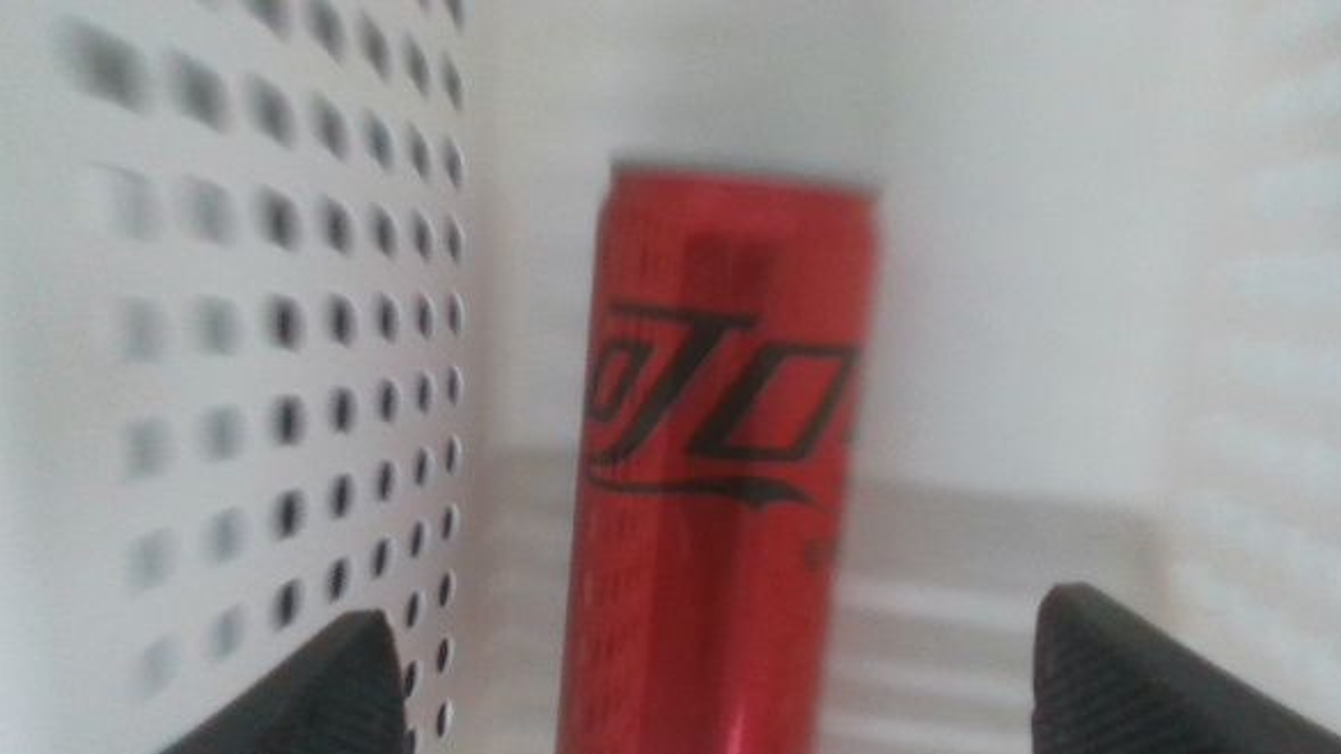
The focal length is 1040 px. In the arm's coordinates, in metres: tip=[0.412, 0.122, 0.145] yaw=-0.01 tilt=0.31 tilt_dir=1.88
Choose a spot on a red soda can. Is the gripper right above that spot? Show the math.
Red soda can: pixel (725, 468)
Spot straight below the gripper: (758, 553)
Offset right in the image ≈ -0.005 m
Offset up in the image ≈ 0.017 m
Image right, in the arm's axes = (cos(yaw), sin(yaw)) = (cos(-0.01), sin(-0.01)) = (1.000, -0.010)
Image up, in the arm's axes = (-sin(yaw), cos(yaw)) = (0.010, 1.000)
Move = offset right · image right + offset up · image up = -0.005 · (1.000, -0.010) + 0.017 · (0.010, 1.000) = (-0.005, 0.017) m
New position = tip + move = (0.412, 0.122) + (-0.005, 0.017) = (0.407, 0.139) m
Distance to move = √((-0.005)² + 0.017²) = 0.018 m
Lined up (within 0.02 m)? 0.018 < 0.02, so yes
